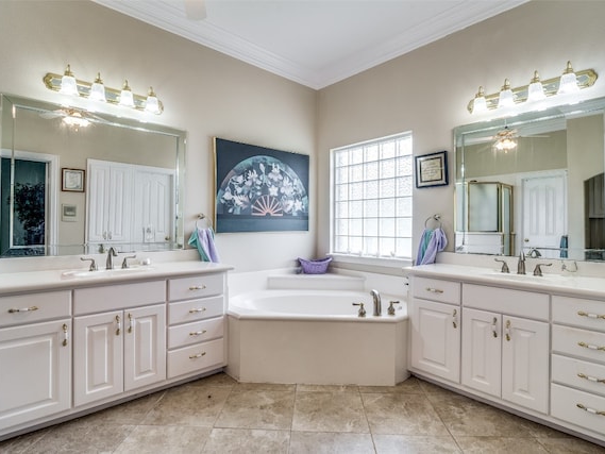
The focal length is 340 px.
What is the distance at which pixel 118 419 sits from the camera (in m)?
2.06

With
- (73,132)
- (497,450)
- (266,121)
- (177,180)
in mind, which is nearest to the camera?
(497,450)

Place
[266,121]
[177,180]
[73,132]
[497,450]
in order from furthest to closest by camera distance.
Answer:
[266,121], [177,180], [73,132], [497,450]

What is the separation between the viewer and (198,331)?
253 centimetres

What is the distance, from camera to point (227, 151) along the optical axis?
10.6ft

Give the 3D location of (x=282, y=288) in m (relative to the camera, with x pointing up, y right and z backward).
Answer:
(-0.64, -0.21, -3.57)

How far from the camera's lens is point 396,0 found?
8.78ft

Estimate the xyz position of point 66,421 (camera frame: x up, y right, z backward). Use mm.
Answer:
(-1153, -1399, -2024)

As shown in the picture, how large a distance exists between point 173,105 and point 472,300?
2786 millimetres

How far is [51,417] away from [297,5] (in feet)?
10.7

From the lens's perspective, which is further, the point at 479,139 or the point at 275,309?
the point at 275,309

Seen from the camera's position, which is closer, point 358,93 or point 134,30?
point 134,30

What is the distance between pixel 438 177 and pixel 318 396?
2022 millimetres

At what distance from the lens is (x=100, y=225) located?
8.35 feet

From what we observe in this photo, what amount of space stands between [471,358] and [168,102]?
3.04 metres

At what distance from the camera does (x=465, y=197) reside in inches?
112

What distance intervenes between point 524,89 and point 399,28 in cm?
120

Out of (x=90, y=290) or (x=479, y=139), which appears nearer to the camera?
(x=90, y=290)

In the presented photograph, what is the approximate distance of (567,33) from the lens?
2.35m

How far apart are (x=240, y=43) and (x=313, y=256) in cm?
234

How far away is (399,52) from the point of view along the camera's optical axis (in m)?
3.26

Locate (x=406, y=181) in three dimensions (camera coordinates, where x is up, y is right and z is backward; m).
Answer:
(0.45, 1.02, -3.37)

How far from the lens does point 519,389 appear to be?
207cm
